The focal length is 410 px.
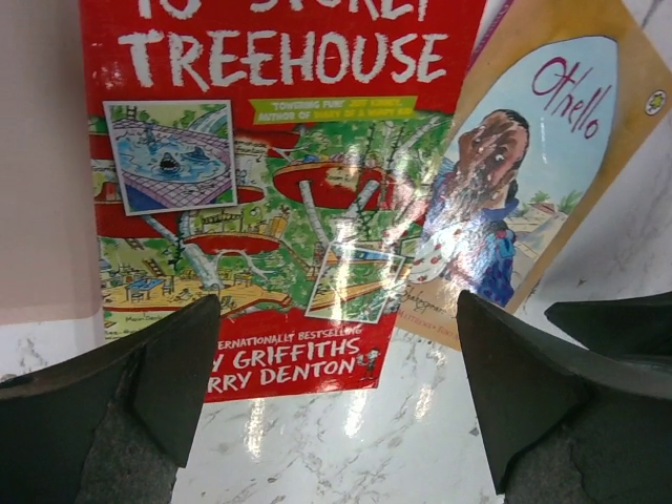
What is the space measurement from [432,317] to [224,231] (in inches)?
5.52

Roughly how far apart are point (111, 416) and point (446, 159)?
174 millimetres

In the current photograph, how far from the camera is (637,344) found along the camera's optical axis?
0.902ft

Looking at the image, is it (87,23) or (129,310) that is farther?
(129,310)

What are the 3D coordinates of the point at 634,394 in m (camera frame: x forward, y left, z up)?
(0.063, -0.045, -0.022)

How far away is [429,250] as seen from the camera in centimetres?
22.5

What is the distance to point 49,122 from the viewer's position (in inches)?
5.21

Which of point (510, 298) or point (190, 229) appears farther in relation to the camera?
point (510, 298)

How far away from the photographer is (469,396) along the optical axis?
32.6 centimetres

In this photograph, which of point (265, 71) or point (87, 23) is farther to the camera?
point (265, 71)

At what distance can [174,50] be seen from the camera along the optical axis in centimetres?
12.7

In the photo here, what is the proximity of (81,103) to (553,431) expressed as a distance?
0.162 meters

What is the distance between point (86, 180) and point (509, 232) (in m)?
0.212

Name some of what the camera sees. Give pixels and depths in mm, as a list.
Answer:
- plain brown mat (43, 158): 137 mm
- red Treehouse book (284, 188): 160 mm
- tan book (547, 179): 232 mm

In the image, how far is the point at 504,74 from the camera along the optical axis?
19.3 centimetres

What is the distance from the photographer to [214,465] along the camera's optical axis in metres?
0.245

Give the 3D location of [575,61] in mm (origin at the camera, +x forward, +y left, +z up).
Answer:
(204, -117, 97)

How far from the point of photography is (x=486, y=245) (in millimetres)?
238
